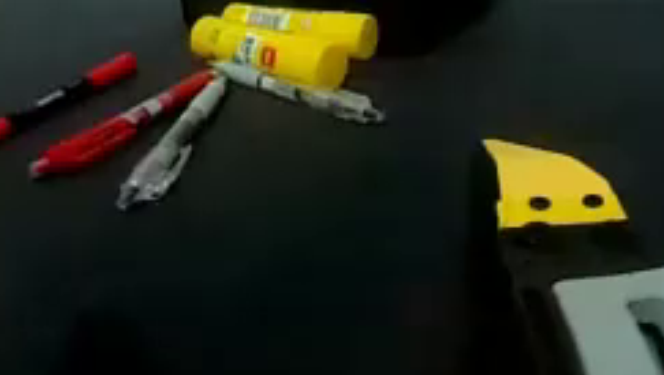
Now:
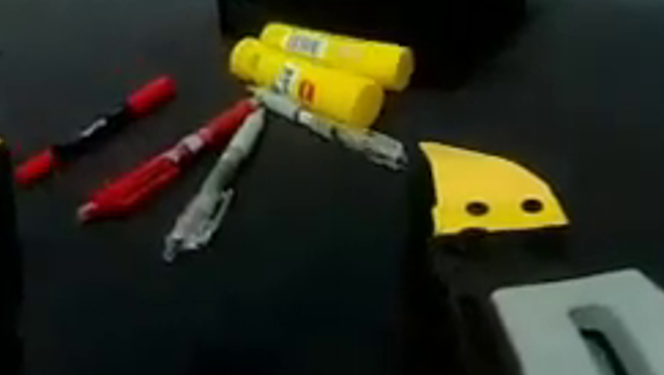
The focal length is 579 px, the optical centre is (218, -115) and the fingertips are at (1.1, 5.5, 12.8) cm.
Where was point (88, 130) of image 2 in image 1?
[45, 99]
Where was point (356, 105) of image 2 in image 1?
[319, 66]
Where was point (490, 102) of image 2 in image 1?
[462, 67]
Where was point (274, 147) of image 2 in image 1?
[236, 109]
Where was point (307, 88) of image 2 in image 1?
[268, 54]
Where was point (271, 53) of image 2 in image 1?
[232, 26]
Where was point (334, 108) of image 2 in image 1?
[297, 71]
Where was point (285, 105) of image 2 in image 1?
[247, 73]
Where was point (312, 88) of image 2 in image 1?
[274, 54]
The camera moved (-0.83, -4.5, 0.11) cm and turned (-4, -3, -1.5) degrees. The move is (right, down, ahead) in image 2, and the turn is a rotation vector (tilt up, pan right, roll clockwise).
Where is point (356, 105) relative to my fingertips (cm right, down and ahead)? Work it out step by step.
In image 1: (319, 66)
Lens distortion: too large to triangulate
Depth by eye ≈ 29.3 cm
Right of the camera ≈ 7.5 cm
Down from the camera ≈ 12.0 cm
Offset = (right, down, depth) - fingertips = (7.5, 12.0, 29.3) - (1.1, 5.5, 12.8) = (6.4, 6.5, 16.5) cm
Between the fingers? no
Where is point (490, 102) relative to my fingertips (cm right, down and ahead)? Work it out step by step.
In image 1: (462, 67)
Lens distortion: too large to triangulate
Depth by eye ≈ 30.3 cm
Right of the camera ≈ 16.3 cm
Down from the camera ≈ 13.0 cm
Offset = (right, down, depth) - fingertips = (16.3, 13.0, 30.3) - (1.1, 5.5, 12.8) = (15.2, 7.5, 17.5) cm
Between the fingers? no
